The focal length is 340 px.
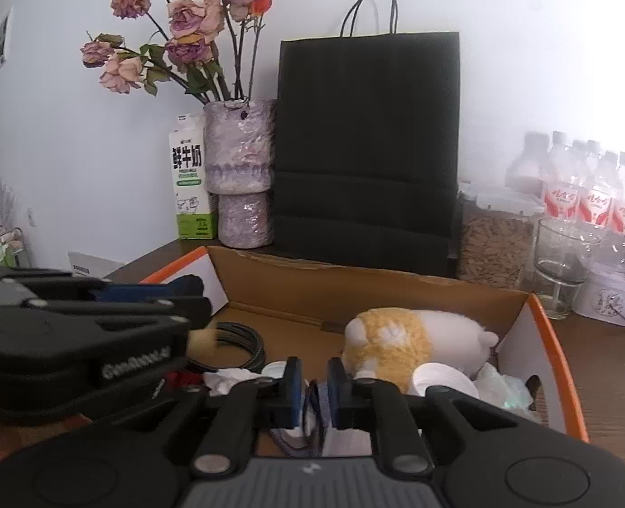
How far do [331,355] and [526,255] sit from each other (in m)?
0.293

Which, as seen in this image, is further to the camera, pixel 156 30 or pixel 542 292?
pixel 156 30

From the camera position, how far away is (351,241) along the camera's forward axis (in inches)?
18.39

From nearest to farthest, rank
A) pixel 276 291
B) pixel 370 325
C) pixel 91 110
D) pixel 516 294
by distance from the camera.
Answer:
pixel 370 325
pixel 516 294
pixel 276 291
pixel 91 110

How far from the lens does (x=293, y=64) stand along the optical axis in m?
0.425

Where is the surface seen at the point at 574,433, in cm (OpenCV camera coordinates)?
(13.6, 8.8, 11.5)

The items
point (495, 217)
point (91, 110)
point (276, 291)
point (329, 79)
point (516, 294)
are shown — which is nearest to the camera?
point (516, 294)

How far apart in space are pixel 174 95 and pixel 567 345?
82.1 centimetres

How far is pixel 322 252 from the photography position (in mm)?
491

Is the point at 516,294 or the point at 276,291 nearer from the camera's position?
the point at 516,294

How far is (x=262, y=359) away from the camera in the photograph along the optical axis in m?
0.276

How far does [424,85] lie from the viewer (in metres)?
0.360

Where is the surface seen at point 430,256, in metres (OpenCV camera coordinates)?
(0.154, 0.001, 0.423)

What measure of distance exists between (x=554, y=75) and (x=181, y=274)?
579mm

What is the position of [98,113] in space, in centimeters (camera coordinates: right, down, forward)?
(-60.5, -41.5, 75.9)

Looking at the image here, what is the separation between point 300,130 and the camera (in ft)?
1.483

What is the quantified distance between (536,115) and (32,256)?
194.7 cm

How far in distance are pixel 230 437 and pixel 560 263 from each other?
1.456ft

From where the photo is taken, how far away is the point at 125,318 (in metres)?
0.096

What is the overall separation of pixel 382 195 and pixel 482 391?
31.0 cm

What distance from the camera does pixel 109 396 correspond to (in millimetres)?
77

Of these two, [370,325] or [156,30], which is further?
[156,30]

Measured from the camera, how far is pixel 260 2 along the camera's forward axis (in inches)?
11.78
